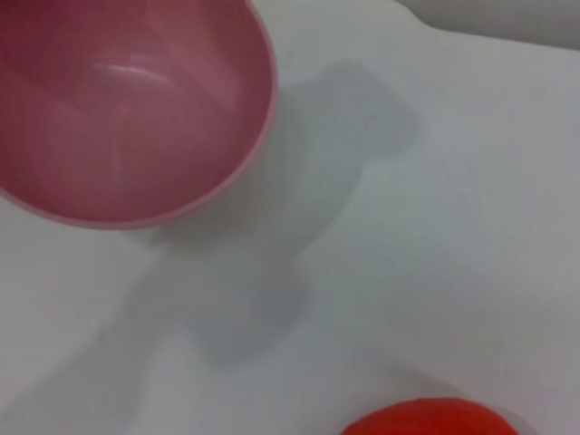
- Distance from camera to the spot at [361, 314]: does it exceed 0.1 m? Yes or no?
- yes
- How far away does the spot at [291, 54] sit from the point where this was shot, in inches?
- 16.0 in
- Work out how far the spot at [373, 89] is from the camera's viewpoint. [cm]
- 35.6 cm
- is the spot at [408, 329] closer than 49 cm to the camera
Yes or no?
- yes
